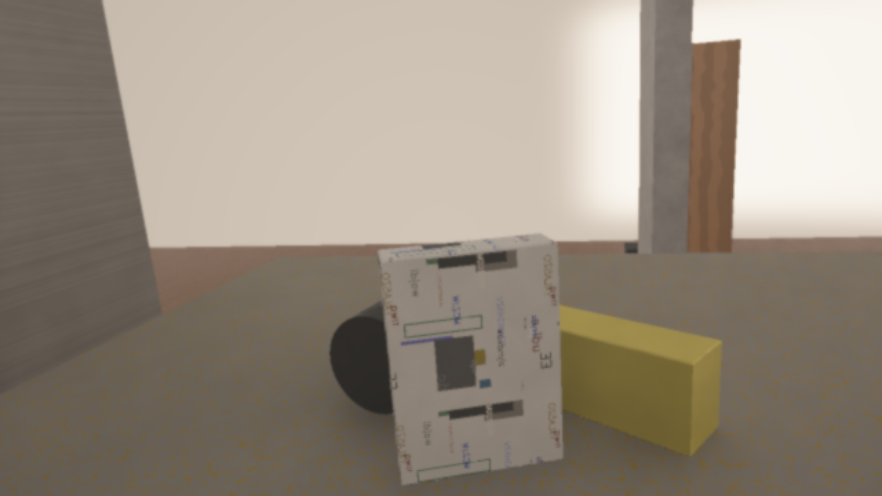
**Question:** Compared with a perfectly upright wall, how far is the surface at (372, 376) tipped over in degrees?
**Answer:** 0

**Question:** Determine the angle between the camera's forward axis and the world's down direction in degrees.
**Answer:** 77

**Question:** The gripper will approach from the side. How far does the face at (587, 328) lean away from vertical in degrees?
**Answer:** 89

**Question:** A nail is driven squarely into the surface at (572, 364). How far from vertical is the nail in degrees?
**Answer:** 90

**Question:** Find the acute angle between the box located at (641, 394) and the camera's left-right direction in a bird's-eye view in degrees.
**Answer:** 46

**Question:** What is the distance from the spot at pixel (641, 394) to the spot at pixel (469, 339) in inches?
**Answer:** 4

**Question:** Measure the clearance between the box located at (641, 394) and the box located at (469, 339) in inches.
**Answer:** 1

